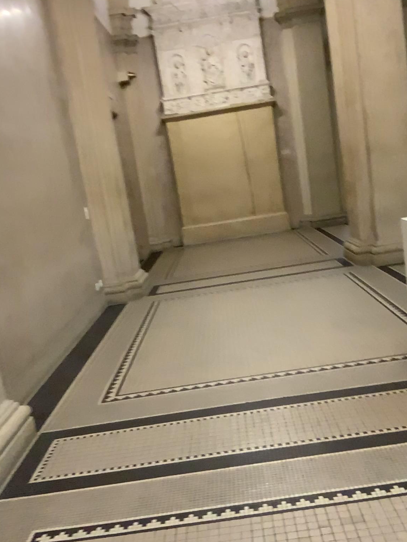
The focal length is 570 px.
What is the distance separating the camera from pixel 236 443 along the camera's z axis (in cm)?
299

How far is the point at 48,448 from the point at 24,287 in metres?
1.59

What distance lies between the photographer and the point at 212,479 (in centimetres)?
265

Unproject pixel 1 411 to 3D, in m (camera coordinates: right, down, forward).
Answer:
(-1.13, 0.79, 3.21)

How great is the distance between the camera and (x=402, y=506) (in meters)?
2.22

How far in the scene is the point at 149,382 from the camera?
13.4 feet

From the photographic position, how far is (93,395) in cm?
399

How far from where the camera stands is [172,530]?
2323mm

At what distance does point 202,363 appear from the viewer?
169 inches

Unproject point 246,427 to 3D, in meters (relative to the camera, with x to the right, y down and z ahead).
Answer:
(0.24, 0.88, 3.17)

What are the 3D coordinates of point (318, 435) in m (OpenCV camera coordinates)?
(0.60, 0.87, 2.97)

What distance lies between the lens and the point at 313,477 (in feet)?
8.26

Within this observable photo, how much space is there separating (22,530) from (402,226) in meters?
2.37

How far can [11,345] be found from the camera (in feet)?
13.4
